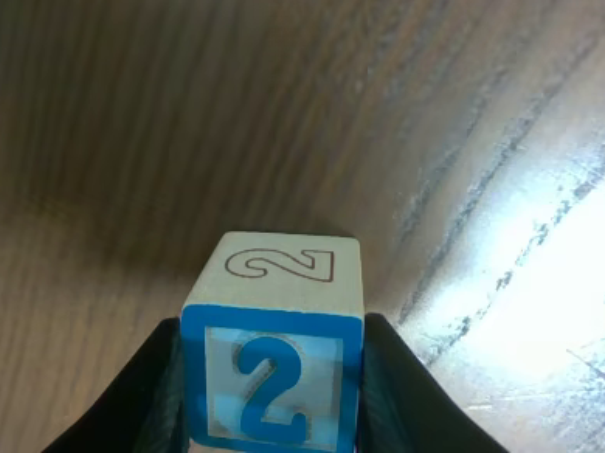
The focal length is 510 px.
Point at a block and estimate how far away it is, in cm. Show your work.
Pixel: (273, 312)
Endpoints: (181, 338), (361, 347)
Apparent size = √((361 - 181)² + (347 - 338)²) = 180 px
Physical size ≈ 2.9 cm
Depth = focal length · physical size / apparent size = 510 · 2.9 / 180 = 8.2 cm
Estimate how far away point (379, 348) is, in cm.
7.5
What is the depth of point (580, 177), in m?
0.094
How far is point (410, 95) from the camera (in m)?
0.096
